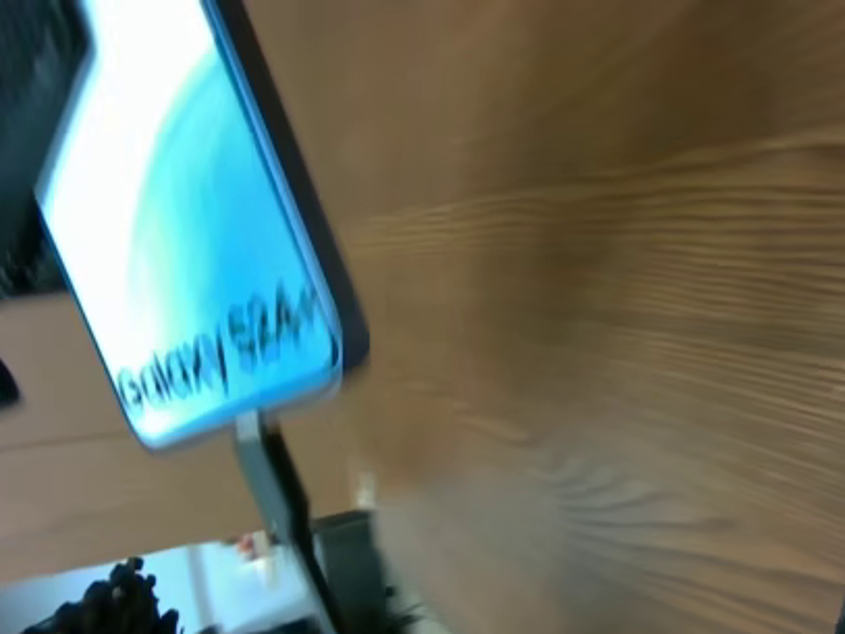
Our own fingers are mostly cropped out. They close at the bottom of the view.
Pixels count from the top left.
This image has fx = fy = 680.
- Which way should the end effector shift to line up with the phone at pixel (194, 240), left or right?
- Easy: left.
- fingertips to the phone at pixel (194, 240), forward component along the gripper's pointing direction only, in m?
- About 0.043m along the axis.
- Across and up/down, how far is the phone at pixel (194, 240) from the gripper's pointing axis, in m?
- Move 0.056m left and 0.043m up.
